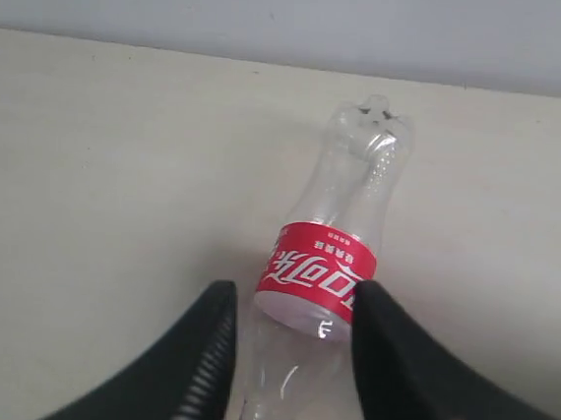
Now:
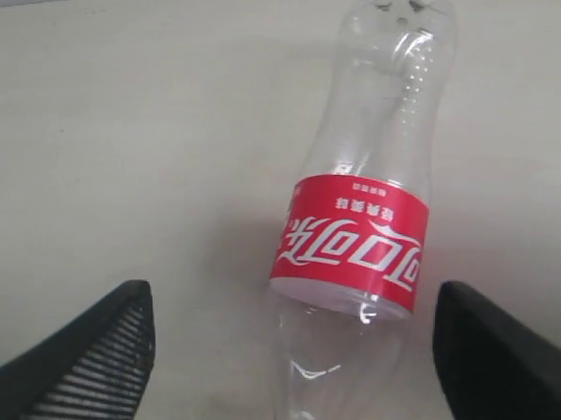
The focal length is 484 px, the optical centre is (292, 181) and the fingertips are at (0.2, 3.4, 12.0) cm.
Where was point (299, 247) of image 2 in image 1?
[283, 271]
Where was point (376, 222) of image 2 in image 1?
[341, 263]
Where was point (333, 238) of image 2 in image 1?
[309, 268]
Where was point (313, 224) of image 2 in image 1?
[295, 256]
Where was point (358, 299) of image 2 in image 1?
[321, 315]
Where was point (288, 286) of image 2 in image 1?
[269, 300]
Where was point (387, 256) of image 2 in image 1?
[345, 287]
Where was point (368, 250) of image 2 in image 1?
[333, 281]
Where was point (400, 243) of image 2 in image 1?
[354, 280]
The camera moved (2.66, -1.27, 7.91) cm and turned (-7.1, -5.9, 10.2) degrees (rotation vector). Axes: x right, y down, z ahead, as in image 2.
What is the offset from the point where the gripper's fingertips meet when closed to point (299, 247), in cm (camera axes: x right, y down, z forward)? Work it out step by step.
Match in image 1: (283, 271)
Lens distortion: small
With the camera's turn undone = (283, 271) rotated by (7.1, 5.9, -10.2) degrees = (343, 206)
Shift in x = 343 - 299 = 44 px
Pixels from centre = 343 - 292 = 51 px
Depth = (focal length · move right - pixels from centre · move ahead) / shift = (484 · 2.66 - 51 · 7.91) / 44 = (1287.44 - 403.41) / 44 = 884.03 / 44 = 20.1 cm
Right of the camera = (x - centre x) · depth / focal length = (299 - 292) · 20.1 / 484 = 0.3 cm
Down from the camera = (y - centre y) · depth / focal length = (247 - 181) · 20.1 / 484 = 2.7 cm
Offset = (right, down, depth) - fingertips = (0.3, 2.7, 20.1) - (0.2, 3.4, 12.0) = (0.1, -0.7, 8.1) cm
If I closed now, would that point be between the fingertips? no
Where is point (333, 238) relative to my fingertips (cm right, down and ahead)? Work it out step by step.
Match in image 1: (309, 268)
Lens distortion: small
With the camera's turn undone = (309, 268) rotated by (7.1, 5.9, -10.2) degrees = (368, 199)
Shift in y = 199 - 238 = -39 px
Pixels from centre = 199 - 181 = 18 px
Depth = (focal length · move down - pixels from centre · move ahead) / shift = (484 · (-1.27) - 18 · 7.91) / (-39) = (-614.68 - 142.38) / (-39) = -757.06 / (-39) = 19.4 cm
Right of the camera = (x - centre x) · depth / focal length = (333 - 292) · 19.4 / 484 = 1.6 cm
Down from the camera = (y - centre y) · depth / focal length = (238 - 181) · 19.4 / 484 = 2.3 cm
Offset = (right, down, depth) - fingertips = (1.6, 2.3, 19.4) - (0.2, 3.4, 12.0) = (1.4, -1.1, 7.4) cm
If I closed now, would that point be between the fingertips? no
